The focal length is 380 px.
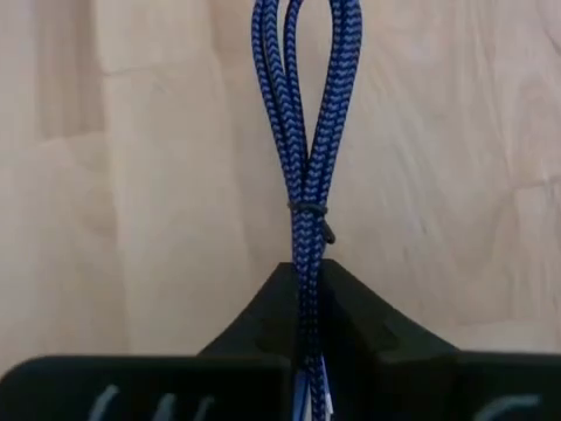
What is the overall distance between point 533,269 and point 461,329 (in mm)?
30

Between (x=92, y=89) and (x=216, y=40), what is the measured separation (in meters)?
0.050

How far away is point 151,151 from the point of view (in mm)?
135

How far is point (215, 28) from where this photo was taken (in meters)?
0.137

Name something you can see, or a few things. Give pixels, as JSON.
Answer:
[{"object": "purple-blue cable", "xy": [299, 130]}]

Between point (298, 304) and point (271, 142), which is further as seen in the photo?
point (271, 142)

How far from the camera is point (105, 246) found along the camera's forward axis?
13.3cm

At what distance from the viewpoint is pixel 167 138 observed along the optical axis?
135 mm

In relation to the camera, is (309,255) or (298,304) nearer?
(298,304)

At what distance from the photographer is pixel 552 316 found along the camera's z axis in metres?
0.123

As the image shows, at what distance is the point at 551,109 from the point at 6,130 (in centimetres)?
19.5

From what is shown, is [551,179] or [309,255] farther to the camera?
[551,179]

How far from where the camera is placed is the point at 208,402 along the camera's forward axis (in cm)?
3.6

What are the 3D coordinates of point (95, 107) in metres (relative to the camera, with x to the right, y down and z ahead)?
(-0.069, -0.039, 0.138)

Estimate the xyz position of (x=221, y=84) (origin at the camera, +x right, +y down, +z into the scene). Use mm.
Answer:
(-21, -45, 135)

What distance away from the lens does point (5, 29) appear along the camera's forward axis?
0.467 ft

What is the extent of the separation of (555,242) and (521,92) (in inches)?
1.99

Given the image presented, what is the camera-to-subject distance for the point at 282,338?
0.206ft
